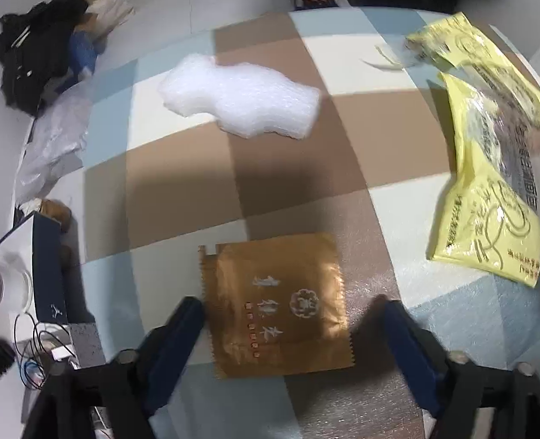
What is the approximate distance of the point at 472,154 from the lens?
0.11 m

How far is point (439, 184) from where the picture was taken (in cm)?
12.1

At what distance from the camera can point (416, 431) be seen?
8.8 cm

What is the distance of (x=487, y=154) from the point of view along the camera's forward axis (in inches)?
4.59

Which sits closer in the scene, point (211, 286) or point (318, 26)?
point (211, 286)

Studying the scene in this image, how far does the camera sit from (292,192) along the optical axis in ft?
0.41

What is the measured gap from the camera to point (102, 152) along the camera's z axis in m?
0.14

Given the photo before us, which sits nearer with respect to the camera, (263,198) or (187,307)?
(187,307)

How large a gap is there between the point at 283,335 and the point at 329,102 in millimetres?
125

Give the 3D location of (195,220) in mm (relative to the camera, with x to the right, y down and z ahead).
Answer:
(-36, 0, 126)

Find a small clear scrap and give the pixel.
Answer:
(381,61)

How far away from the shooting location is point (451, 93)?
4.83 inches

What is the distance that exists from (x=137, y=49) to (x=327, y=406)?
1.22 meters

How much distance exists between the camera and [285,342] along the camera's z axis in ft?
0.35

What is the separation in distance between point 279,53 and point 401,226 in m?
0.14

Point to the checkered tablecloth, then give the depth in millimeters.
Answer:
(188, 183), 132 millimeters

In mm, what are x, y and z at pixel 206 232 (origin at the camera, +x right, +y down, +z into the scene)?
(-31, 6, 124)

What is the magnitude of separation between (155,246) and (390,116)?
14.8cm

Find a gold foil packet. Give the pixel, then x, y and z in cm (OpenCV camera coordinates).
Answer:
(279, 308), at (0.4, 3.9, 11.1)
